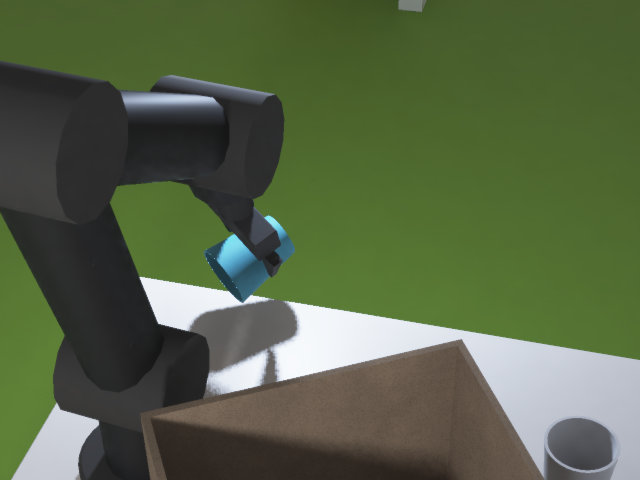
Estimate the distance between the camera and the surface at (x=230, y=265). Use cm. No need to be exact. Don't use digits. one hundred thirty-eight centimetres
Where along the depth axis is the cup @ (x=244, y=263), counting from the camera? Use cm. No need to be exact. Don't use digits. one hundred thirty-nine centimetres
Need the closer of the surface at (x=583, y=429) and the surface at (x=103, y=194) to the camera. the surface at (x=103, y=194)
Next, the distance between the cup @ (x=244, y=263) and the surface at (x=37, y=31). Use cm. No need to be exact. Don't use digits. two hundred thirteen centimetres
